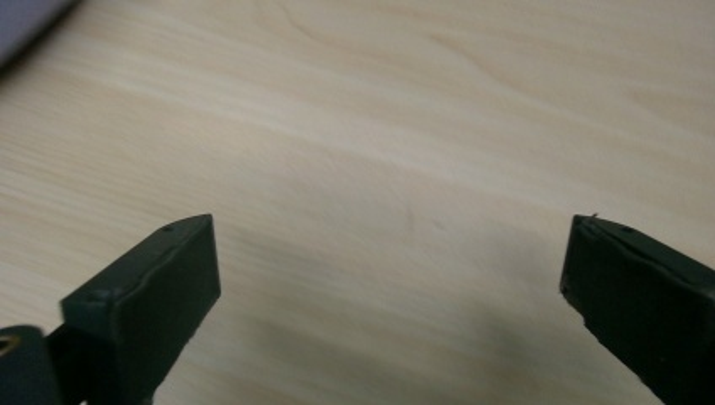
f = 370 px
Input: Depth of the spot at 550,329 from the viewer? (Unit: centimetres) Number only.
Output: 11.4
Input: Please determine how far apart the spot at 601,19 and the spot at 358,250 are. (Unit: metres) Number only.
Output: 0.162
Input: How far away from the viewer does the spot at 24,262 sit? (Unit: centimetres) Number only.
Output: 12.1
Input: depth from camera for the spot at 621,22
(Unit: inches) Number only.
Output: 6.8
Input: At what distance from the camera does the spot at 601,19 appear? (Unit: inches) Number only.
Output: 6.8
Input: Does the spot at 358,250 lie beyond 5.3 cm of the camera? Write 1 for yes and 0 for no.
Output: 1
